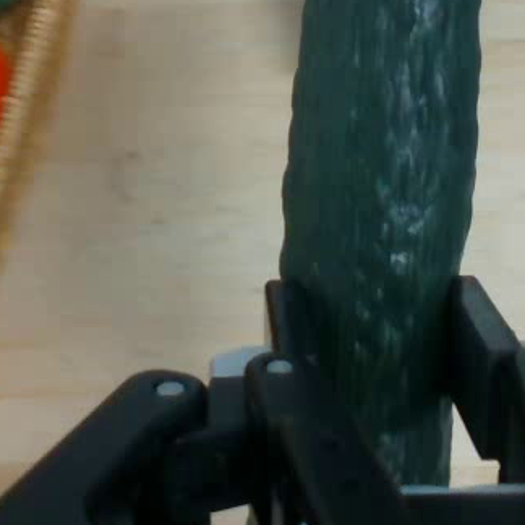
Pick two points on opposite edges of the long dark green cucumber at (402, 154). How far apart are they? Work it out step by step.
Actual size ≈ 3.6 cm
Edge pixels: (288, 144), (475, 161)
Size in pixels = √((475 − 288)² + (161 − 144)²) = 188 px
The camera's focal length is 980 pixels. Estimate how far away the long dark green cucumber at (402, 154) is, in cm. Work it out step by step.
Depth = focal length × actual size ÷ size in pixels = 980 × 3.6 ÷ 188 = 18.8 cm
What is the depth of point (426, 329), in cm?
18.0
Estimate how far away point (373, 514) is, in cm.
10.3
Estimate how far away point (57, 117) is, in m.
0.406
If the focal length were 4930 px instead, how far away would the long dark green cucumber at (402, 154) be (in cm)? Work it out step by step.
Depth = focal length × actual size ÷ size in pixels = 4930 × 3.6 ÷ 188 = 94.4 cm
